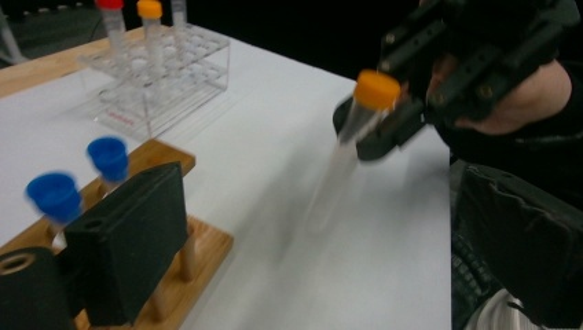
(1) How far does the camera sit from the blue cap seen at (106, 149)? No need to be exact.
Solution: Around 139 millimeters.
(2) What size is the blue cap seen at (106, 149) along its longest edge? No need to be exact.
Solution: About 21 millimeters.
